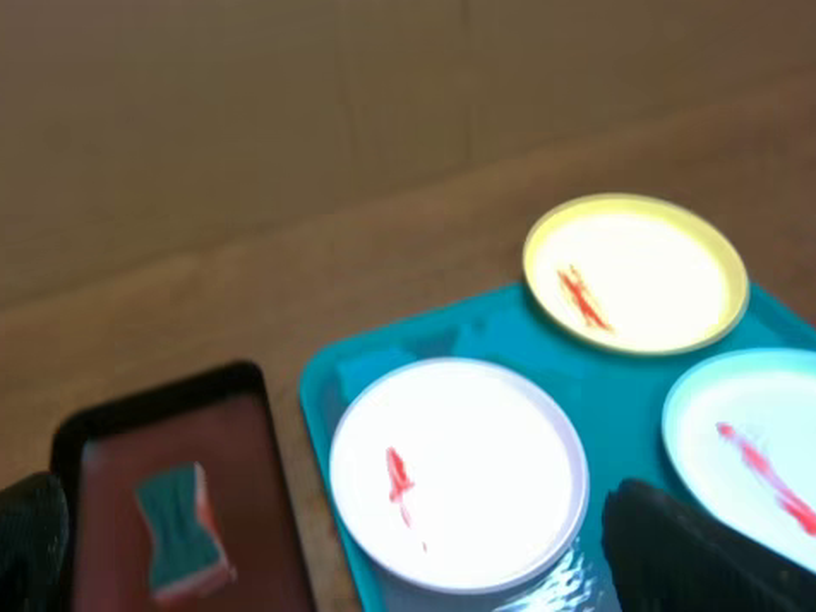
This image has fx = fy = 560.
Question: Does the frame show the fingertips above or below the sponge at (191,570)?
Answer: Above

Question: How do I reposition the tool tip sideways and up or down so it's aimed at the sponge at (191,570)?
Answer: 10.1 cm to the left, 26.3 cm down

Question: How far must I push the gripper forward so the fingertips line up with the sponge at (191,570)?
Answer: About 19.4 cm

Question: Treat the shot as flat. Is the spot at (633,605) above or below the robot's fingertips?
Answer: Below

